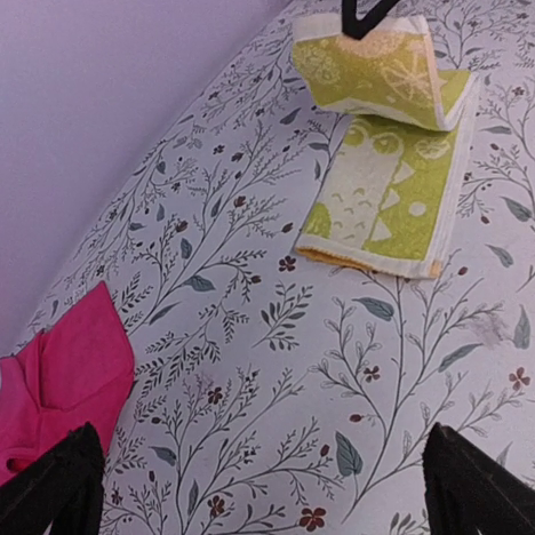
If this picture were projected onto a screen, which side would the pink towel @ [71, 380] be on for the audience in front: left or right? Left.
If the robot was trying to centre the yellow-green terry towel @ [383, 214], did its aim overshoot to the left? Yes.
